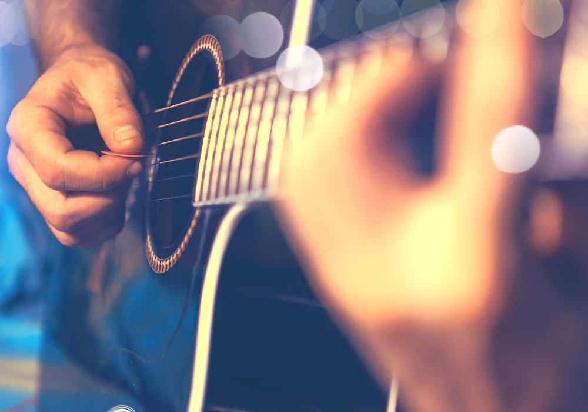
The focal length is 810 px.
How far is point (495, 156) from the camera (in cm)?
26.6
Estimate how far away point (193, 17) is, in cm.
42.0
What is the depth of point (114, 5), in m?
0.518
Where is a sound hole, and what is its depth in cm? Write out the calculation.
Position in the image: (180, 155)
Edge pixels: (160, 256), (203, 51)
Size in the image = sqrt((203 - 160)**2 + (256 - 51)**2) = 209 px
Physical size ~ 10.3 cm
Depth = focal length * physical size / size in the image = 810 * 10.3 / 209 = 39.9 cm
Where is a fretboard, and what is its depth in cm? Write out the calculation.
Position in the image: (279, 119)
Edge pixels: (193, 199), (445, 29)
Size in the image = sqrt((445 - 193)**2 + (199 - 29)**2) = 304 px
Physical size ~ 12.1 cm
Depth = focal length * physical size / size in the image = 810 * 12.1 / 304 = 32.2 cm
